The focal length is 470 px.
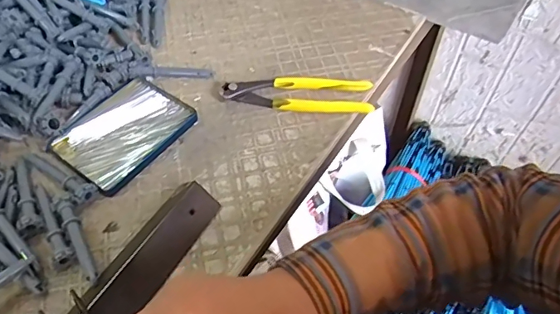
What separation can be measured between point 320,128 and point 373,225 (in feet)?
0.647

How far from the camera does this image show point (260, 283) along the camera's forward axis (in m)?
0.279

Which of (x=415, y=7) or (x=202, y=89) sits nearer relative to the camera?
(x=202, y=89)

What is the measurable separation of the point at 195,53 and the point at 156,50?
0.163ft

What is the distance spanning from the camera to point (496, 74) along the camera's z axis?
2.675 ft

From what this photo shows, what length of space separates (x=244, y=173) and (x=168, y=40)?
9.03 inches

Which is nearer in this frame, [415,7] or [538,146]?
[415,7]

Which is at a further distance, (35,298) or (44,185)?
(44,185)

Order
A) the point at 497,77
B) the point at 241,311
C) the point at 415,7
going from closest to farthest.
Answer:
the point at 241,311 < the point at 415,7 < the point at 497,77

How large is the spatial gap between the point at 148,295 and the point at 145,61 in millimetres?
281

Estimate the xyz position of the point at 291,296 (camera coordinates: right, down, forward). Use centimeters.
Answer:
(0.7, 8.0, 27.3)

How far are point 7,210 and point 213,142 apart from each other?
0.652 ft

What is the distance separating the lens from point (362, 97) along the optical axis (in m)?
0.523

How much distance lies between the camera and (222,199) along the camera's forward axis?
0.442 m

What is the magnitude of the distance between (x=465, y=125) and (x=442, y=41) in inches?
7.48

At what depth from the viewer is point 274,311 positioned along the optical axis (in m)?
0.262

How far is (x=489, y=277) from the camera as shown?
12.51 inches

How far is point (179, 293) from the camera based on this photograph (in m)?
0.248

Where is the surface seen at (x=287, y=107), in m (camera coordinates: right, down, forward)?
(0.008, -0.054, 0.503)

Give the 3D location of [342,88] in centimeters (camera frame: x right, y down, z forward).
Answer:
(7.0, -7.7, 52.1)

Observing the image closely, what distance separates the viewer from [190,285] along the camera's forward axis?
255 millimetres

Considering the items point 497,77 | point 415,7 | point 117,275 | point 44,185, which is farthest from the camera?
point 497,77

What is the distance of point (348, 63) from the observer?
553 millimetres
